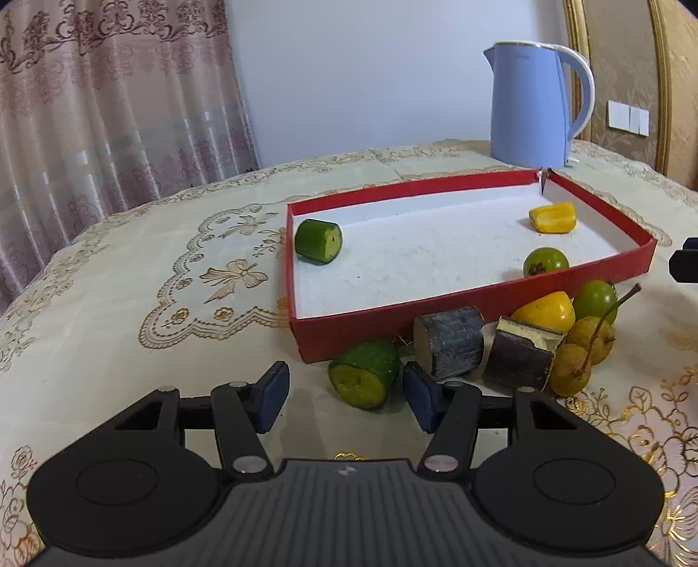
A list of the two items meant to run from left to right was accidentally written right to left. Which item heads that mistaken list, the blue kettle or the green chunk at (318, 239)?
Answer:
the blue kettle
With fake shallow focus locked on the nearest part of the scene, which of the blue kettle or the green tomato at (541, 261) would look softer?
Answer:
the blue kettle
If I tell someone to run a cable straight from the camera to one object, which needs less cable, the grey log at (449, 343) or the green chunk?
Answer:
the grey log
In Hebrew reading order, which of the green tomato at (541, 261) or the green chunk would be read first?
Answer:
the green tomato
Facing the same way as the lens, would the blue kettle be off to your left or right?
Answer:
right
